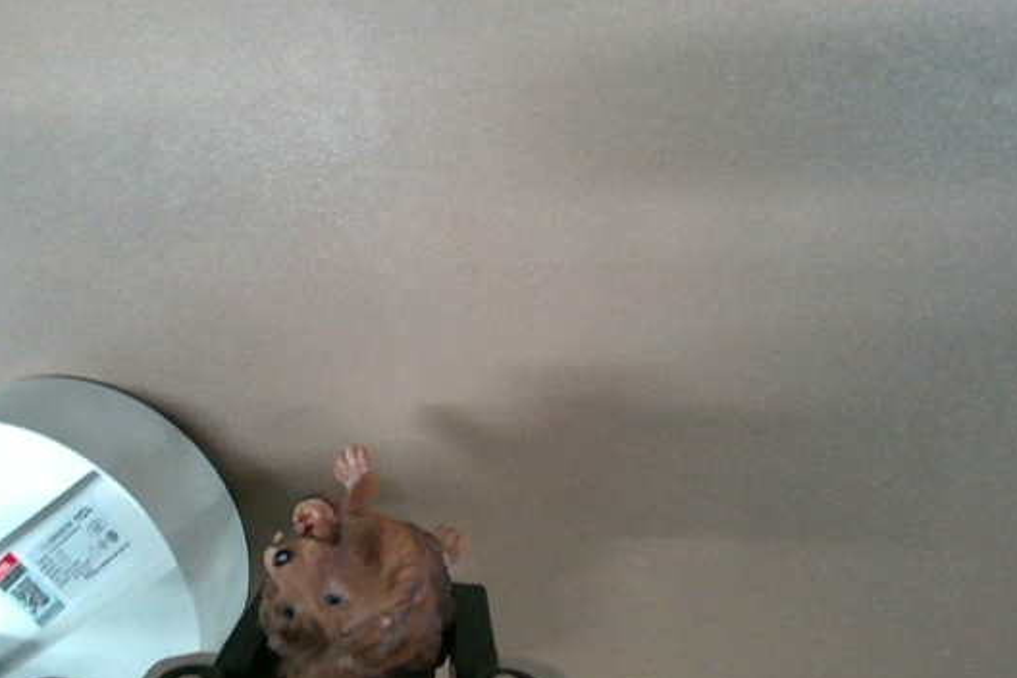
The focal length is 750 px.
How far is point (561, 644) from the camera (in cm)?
23.3
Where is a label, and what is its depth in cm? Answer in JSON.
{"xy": [74, 551], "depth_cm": 22.4}
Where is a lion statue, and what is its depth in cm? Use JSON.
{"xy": [353, 584], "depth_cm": 11.8}
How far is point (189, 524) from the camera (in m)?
0.216
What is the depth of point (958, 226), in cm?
17.6
